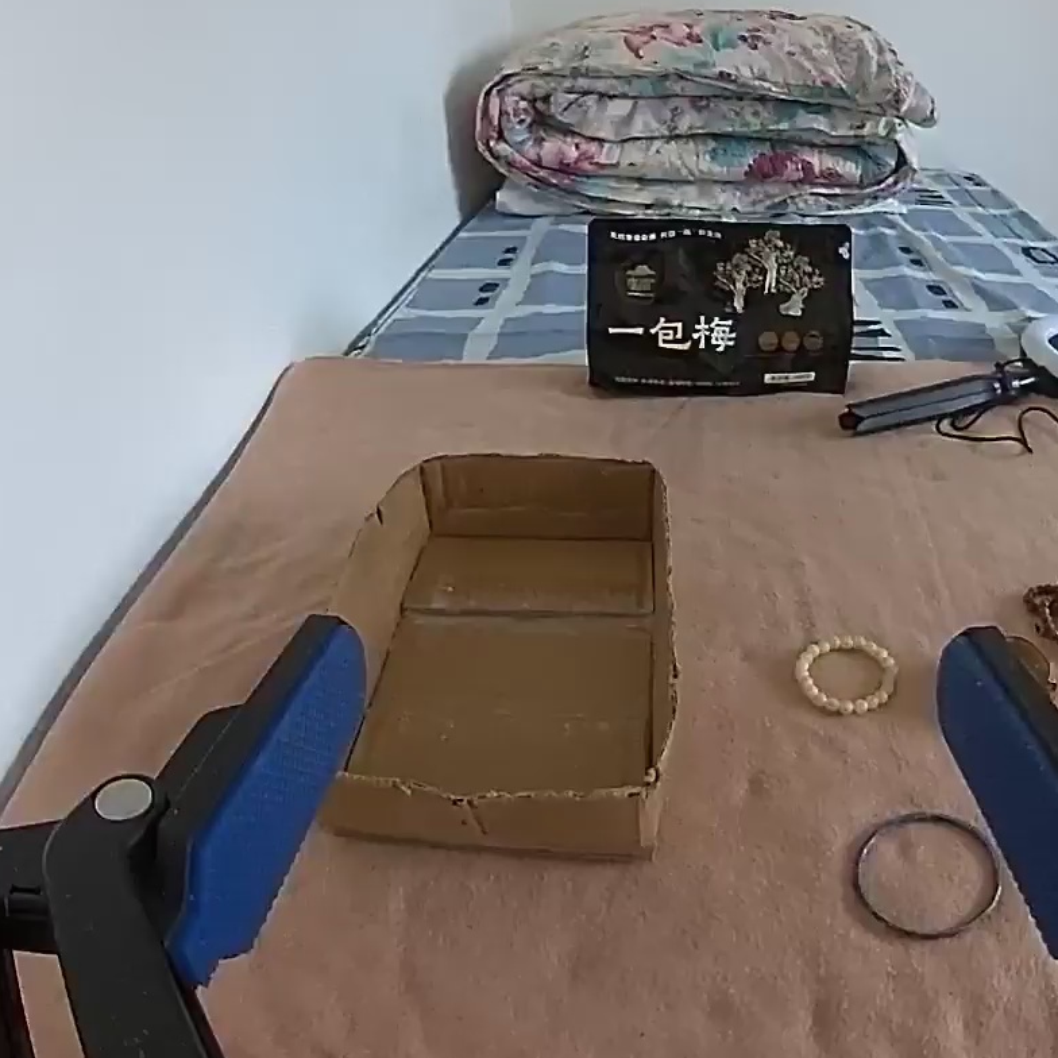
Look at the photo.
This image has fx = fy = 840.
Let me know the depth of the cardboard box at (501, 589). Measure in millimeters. 505
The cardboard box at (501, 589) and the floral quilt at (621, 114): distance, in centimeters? 95.4
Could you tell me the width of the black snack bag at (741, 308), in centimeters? 14.7
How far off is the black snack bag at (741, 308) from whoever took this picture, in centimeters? 72.0
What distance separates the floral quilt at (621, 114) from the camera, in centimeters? 126.3
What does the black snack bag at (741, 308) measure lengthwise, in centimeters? 23.3
